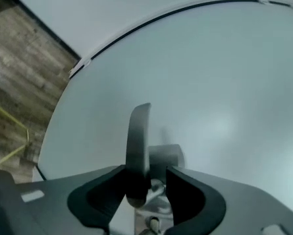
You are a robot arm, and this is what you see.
Q1. Which of these two is further from the camera: the surface at 131,170, the surface at 86,36? Answer in a sentence.
A1. My answer is the surface at 86,36.

Q2. What's the distance to the surface at 108,82 from the camera position, in cm? No need to be exact. Answer in a sentence.
A2. That's 37 cm.

Q3. Which is at a greater distance from the camera, the surface at 157,37 or the surface at 74,46? Answer in a sentence.
A3. That's the surface at 74,46.

Q4. how far away is the surface at 79,55 from the surface at 108,82
In cm, please. No need to be exact. Answer in a sentence.
A4. They're about 89 cm apart.

Q5. Roughly how far is the surface at 74,46 from the surface at 86,36 in the actual scene, in cm? No need to be exact. Tell me briefly.
A5. Close to 23 cm.

Q6. The surface at 131,51 is how far from the surface at 157,37, in cm? No need to be exact. Tell me briefly.
A6. About 13 cm, straight-line.

Q7. I'm trying to figure out if the surface at 131,51 or the surface at 79,55 is closer to the camera. Which? Answer in a sentence.
A7. That would be the surface at 131,51.

